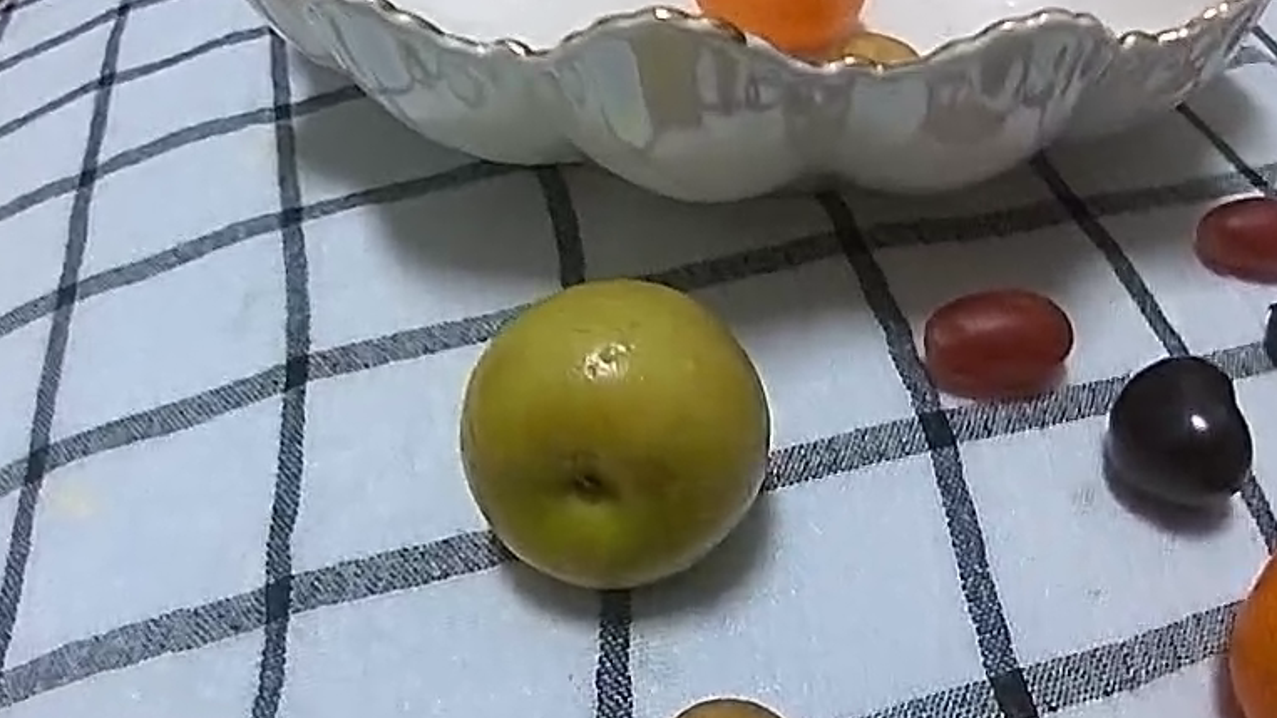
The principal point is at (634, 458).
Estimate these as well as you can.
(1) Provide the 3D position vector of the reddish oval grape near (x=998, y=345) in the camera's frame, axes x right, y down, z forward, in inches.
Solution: (2.7, -1.0, 7.1)
